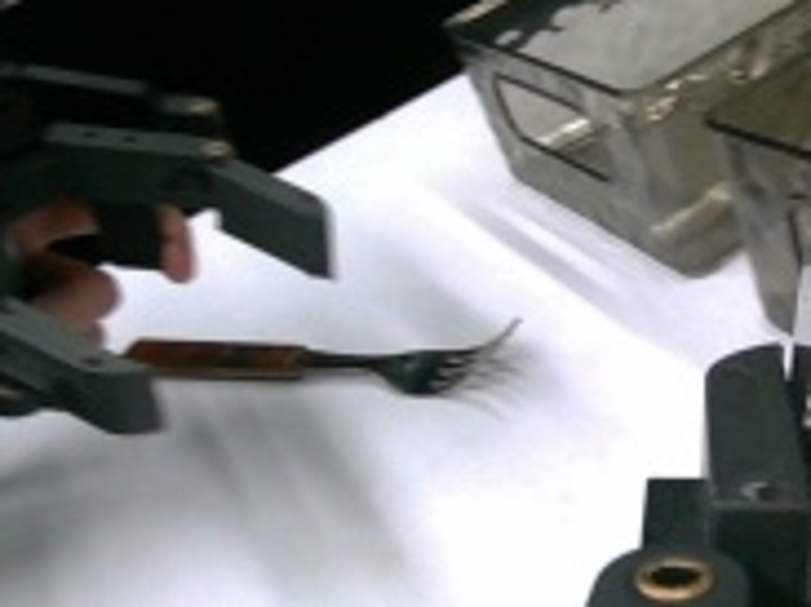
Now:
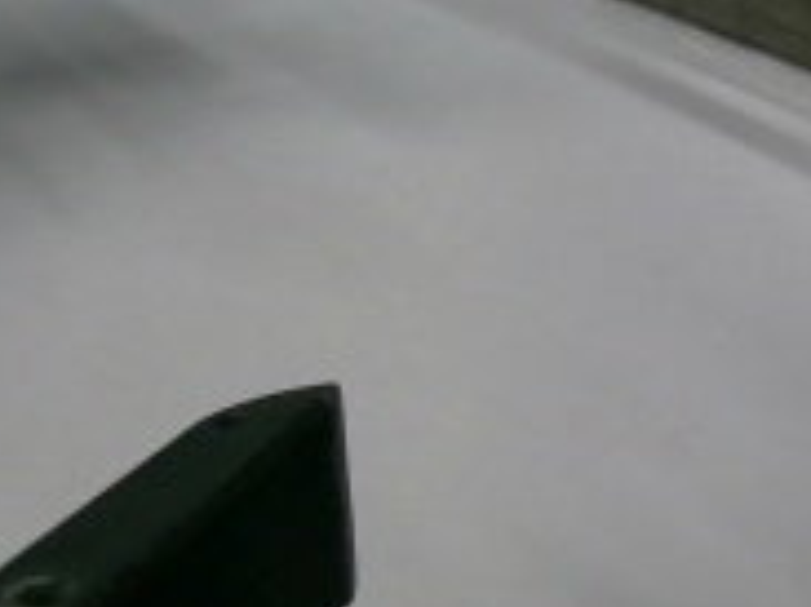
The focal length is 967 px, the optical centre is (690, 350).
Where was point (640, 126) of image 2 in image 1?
hidden
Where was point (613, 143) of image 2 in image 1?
hidden
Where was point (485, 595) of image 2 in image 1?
out of view
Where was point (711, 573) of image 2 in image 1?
out of view
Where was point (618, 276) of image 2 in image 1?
out of view
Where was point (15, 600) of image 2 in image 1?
on the gripper
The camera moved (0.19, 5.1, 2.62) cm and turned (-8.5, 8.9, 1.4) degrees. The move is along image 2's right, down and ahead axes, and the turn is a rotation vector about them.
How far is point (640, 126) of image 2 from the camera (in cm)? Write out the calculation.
Match in image 1: hidden, so can't triangulate
Estimated depth ≈ 24.8 cm
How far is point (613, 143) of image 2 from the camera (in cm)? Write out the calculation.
Match in image 1: hidden, so can't triangulate
Estimated depth ≈ 24.6 cm
